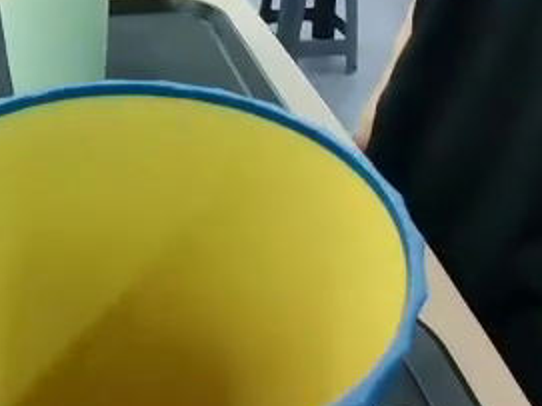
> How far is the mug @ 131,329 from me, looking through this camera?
14.3 cm.
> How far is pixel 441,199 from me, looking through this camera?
48.0 cm.
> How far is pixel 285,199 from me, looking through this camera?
12.1 cm.
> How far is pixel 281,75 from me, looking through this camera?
57.4 cm.
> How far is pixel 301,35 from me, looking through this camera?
265.9 cm.
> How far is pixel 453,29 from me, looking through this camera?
43.9 cm.
